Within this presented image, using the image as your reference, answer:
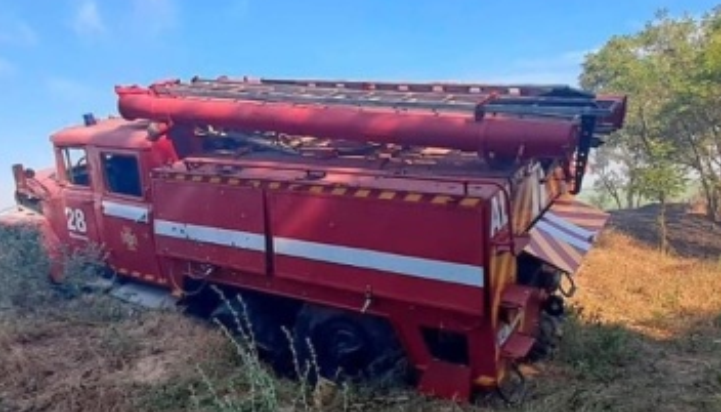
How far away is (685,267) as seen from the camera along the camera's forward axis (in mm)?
12264

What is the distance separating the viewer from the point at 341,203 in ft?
19.4

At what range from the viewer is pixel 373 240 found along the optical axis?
5.76m

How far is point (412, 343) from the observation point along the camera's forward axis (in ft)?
19.4

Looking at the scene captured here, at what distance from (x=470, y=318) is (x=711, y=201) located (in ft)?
57.5

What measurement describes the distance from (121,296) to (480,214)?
4.96m

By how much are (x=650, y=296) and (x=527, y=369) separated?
413 centimetres

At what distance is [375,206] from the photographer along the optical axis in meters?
5.70

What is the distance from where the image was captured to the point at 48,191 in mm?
9318

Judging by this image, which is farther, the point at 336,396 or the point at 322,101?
the point at 322,101

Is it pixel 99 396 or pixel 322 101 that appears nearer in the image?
pixel 99 396

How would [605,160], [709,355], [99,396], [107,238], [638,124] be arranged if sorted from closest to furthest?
[99,396], [709,355], [107,238], [638,124], [605,160]

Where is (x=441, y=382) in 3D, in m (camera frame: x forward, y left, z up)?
(5.82, -0.72, -1.55)

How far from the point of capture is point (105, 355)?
640 centimetres

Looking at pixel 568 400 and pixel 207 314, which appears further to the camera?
pixel 207 314

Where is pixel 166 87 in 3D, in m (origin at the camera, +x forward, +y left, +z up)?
(8.34, 2.47, 1.53)

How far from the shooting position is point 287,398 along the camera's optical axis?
5.84 metres

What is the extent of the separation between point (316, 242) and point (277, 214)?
1.73 feet

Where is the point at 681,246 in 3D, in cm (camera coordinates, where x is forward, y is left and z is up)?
(1580, -788, -100)

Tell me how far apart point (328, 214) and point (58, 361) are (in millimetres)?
2919

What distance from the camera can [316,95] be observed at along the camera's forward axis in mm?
7563

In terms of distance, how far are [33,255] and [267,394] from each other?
19.7ft

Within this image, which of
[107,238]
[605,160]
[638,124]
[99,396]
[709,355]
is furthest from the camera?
[605,160]
